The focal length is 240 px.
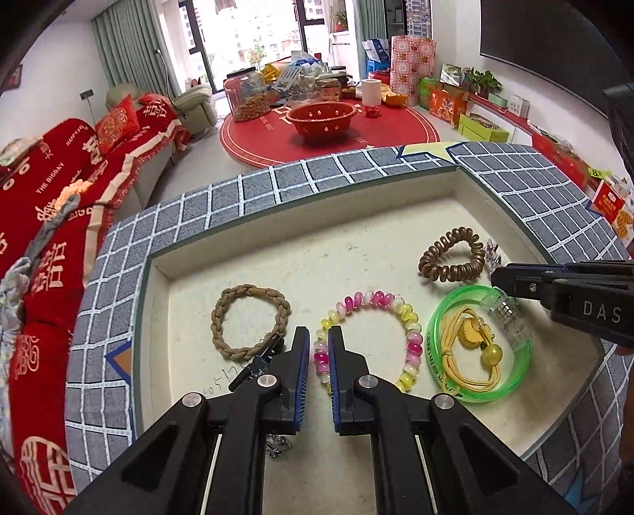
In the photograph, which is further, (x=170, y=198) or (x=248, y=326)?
(x=170, y=198)

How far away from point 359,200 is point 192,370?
0.585ft

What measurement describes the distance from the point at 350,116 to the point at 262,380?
58.4cm

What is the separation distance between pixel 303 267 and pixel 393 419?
132 millimetres

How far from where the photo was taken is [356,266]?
0.174 m

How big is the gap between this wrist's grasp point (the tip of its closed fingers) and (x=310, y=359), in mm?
19

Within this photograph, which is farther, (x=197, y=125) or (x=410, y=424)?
(x=197, y=125)

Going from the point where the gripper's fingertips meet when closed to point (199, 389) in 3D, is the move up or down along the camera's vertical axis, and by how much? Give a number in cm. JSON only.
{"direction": "down", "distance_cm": 4.2}

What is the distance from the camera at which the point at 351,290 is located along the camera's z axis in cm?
16.3

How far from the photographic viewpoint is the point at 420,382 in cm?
12.1

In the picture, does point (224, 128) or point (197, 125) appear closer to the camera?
point (224, 128)

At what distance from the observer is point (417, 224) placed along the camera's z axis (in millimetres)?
192

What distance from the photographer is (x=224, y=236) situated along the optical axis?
17.6 centimetres

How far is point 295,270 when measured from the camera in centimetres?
17.7

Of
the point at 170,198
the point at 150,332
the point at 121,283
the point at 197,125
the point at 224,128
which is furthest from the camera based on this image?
the point at 197,125

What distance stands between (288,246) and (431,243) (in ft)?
0.375

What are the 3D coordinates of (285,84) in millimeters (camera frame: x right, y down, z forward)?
(-148, -794, 812)

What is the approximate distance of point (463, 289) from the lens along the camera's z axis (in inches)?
5.60

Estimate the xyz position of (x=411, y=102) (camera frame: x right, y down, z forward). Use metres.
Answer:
(0.900, -1.662, 1.859)

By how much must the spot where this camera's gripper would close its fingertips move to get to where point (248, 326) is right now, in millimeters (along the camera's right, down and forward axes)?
(-47, 2, 24)

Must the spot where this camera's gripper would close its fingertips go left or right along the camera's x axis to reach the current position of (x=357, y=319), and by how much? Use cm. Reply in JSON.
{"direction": "right", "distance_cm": 2.4}

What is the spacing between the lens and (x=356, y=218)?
7.85 inches

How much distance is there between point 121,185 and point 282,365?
1201 millimetres

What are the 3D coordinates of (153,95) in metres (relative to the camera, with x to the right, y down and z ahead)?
(-1.608, -1.706, 1.486)

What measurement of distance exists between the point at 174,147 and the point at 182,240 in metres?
2.031

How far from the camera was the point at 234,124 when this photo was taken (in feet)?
2.538

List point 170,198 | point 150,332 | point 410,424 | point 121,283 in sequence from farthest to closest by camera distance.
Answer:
1. point 170,198
2. point 121,283
3. point 150,332
4. point 410,424
